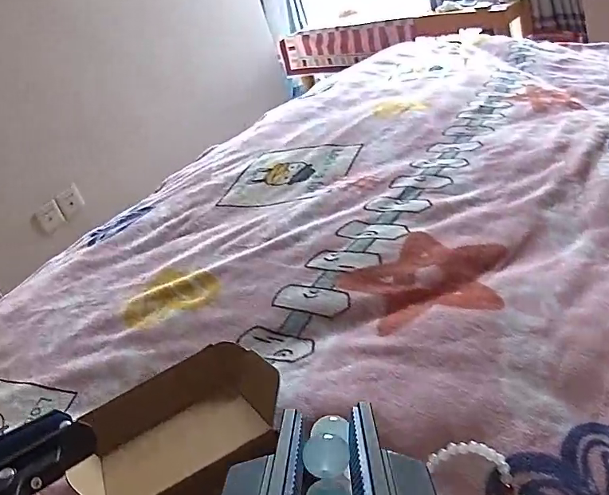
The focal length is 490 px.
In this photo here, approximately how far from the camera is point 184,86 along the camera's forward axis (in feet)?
5.994

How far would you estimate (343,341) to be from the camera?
1.419ft

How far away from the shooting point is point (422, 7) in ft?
7.014

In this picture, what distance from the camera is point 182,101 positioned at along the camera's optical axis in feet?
6.024

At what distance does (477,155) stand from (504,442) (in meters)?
0.462

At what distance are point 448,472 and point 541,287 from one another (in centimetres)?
20.2

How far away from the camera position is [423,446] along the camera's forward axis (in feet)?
1.046

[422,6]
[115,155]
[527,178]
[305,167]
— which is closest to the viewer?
[527,178]

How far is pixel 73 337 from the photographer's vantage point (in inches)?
21.31

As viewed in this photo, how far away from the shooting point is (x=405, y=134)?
30.73 inches

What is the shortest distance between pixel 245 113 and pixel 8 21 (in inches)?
43.50

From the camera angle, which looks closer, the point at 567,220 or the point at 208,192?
the point at 567,220

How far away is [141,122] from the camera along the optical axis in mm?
1715

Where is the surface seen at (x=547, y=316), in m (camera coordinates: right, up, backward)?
(0.207, -0.056, -0.379)

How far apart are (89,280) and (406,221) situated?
439 mm

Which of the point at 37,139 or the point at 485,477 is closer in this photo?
the point at 485,477

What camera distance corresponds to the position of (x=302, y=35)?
2.254 metres

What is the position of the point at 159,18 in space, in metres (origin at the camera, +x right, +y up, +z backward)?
(-0.554, 0.883, -1.674)

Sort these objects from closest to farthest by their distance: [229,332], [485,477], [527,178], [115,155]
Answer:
[485,477] → [229,332] → [527,178] → [115,155]

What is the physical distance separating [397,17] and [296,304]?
1.850 meters

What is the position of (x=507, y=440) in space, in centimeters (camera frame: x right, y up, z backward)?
(14.2, -13.2, -30.2)

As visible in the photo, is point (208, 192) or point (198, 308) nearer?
point (198, 308)

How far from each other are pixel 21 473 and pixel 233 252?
461 mm
